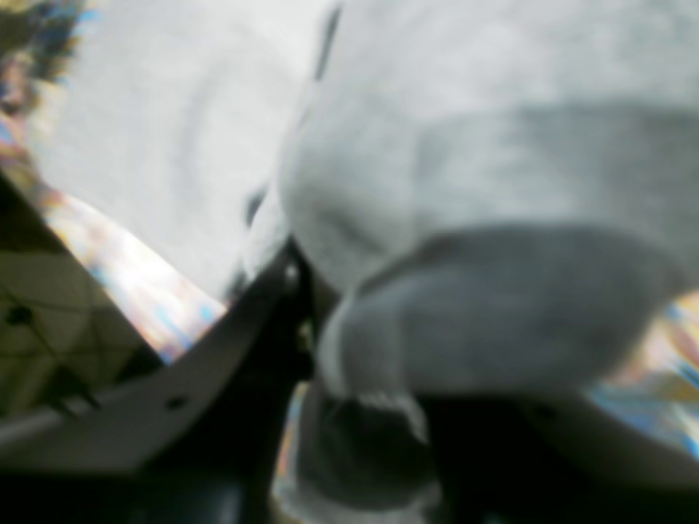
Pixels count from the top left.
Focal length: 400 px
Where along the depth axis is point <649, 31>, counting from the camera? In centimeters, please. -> 18.9 centimeters
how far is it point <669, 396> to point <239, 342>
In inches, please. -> 8.5 inches
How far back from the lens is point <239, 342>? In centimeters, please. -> 7.2 centimeters
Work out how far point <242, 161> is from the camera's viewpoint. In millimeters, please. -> 256 millimeters
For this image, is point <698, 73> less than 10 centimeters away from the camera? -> No
